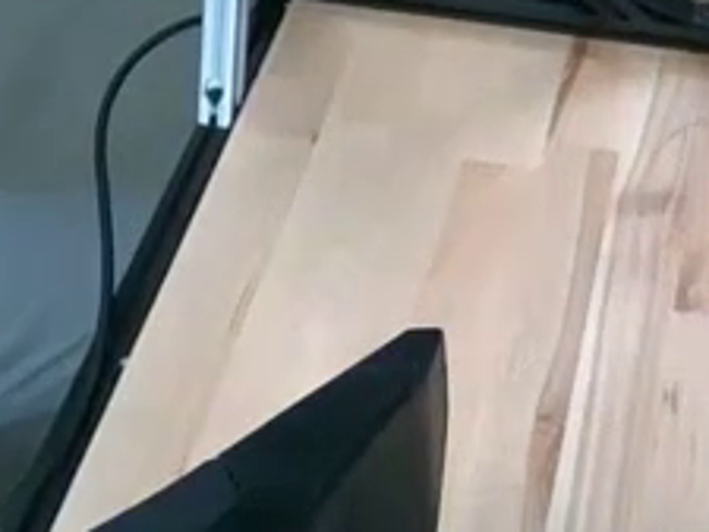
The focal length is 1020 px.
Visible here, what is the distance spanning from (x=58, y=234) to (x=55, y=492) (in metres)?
0.146

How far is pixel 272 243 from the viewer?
23.06 inches

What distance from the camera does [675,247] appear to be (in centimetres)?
53.8

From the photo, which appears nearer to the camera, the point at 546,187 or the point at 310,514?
the point at 310,514

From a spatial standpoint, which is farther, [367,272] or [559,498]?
[367,272]

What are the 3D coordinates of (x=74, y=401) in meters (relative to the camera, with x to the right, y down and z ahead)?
(-0.134, 0.066, 0.555)

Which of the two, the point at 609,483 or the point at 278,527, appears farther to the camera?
the point at 609,483

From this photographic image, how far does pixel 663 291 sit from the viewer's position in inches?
20.72

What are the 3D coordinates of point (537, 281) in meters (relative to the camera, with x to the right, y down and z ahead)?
(0.099, 0.009, 0.544)

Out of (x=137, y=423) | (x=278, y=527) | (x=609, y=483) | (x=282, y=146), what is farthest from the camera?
(x=282, y=146)

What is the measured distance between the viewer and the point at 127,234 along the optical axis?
23.85 inches

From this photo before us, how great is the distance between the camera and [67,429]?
1.795ft

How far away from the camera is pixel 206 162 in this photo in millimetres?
621

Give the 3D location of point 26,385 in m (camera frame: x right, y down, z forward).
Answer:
(-0.161, 0.059, 0.573)

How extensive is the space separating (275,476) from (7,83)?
184.3 centimetres

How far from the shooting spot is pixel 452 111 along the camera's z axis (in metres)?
0.609

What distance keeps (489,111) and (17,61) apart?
1.397 meters

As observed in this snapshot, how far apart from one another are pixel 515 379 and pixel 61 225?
0.269 m

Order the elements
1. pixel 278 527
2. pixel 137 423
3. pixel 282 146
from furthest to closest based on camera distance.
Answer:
pixel 282 146
pixel 137 423
pixel 278 527

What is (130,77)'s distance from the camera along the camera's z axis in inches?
26.27

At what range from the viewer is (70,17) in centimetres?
186.6

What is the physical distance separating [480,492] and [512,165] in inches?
7.53

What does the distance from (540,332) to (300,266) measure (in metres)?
0.136
